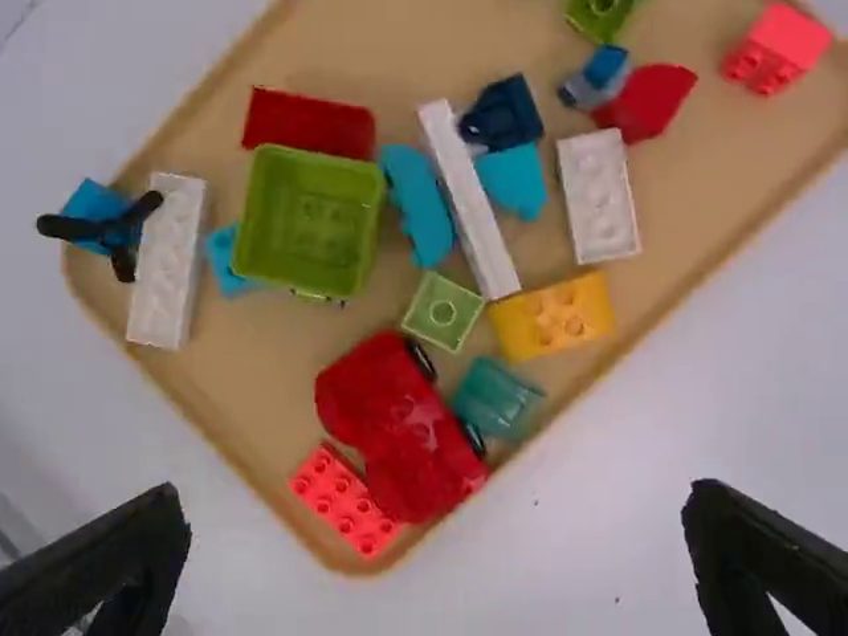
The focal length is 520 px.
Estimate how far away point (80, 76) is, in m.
0.306
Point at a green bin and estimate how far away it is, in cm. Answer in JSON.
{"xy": [308, 219], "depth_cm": 27.0}
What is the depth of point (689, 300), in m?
0.273
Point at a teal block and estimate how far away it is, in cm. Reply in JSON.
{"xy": [497, 399], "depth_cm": 27.0}
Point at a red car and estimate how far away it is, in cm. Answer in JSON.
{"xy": [399, 424], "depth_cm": 26.3}
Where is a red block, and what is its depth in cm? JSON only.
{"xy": [347, 501], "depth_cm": 28.4}
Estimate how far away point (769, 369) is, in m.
0.273
